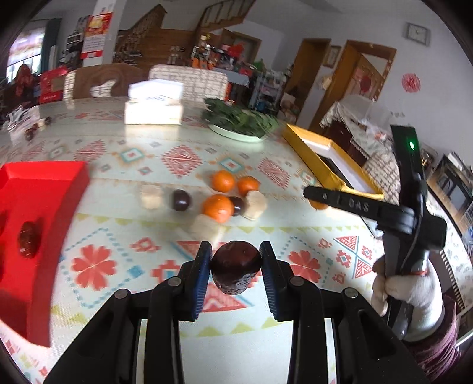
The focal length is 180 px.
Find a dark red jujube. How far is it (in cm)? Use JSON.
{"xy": [235, 267], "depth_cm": 9.9}
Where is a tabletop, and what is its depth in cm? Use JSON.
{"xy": [142, 165], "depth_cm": 26.1}
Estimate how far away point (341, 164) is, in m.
0.547
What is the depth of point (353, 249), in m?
0.257
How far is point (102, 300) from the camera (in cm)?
11.2
